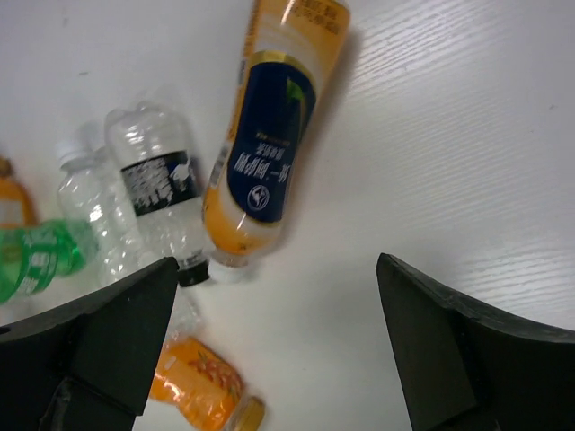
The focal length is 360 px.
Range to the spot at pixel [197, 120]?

12.1 inches.

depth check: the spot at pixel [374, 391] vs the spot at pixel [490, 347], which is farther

The spot at pixel [374, 391].

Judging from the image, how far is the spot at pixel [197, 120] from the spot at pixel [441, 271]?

9.2 inches.

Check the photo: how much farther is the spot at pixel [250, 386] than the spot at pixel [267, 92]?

5.1 inches.

